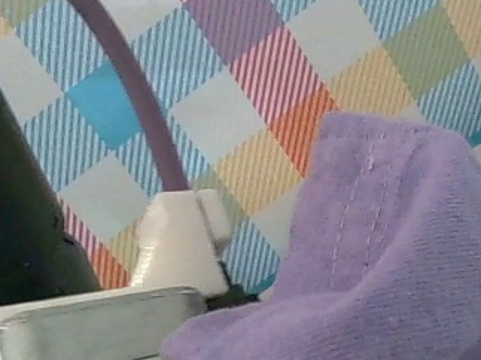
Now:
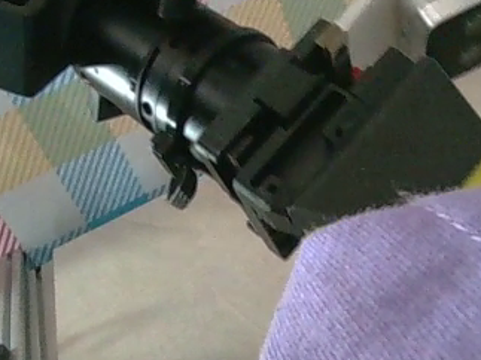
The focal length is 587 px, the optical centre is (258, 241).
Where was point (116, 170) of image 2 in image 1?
[254, 246]
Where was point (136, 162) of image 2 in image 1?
[271, 236]
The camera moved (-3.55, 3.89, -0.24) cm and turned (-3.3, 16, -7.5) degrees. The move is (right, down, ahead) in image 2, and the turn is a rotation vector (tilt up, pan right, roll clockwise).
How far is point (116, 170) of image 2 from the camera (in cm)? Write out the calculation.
Match in image 1: (254, 246)
Lens distortion: small
With the camera's turn undone = (254, 246) rotated by (3.3, -16, 7.5) degrees = (87, 200)
Disparity in y = 200 - 170 = 30 px
Pixels from centre = 200 - 241 = -41 px
Depth = (focal length · move down - pixels from centre · move ahead) / disparity = (587 · 3.89 - (-41) · (-0.24)) / 30 = (2283.43 - 9.84) / 30 = 2273.59 / 30 = 75.8 cm
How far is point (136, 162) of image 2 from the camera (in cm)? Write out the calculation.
Match in image 1: (271, 236)
Lens distortion: small
With the camera's turn undone = (271, 236) rotated by (3.3, -16, 7.5) degrees = (107, 192)
Disparity in y = 192 - 162 = 30 px
Pixels from centre = 192 - 241 = -49 px
Depth = (focal length · move down - pixels from centre · move ahead) / disparity = (587 · 3.89 - (-49) · (-0.24)) / 30 = (2283.43 - 11.76) / 30 = 2271.67 / 30 = 75.7 cm
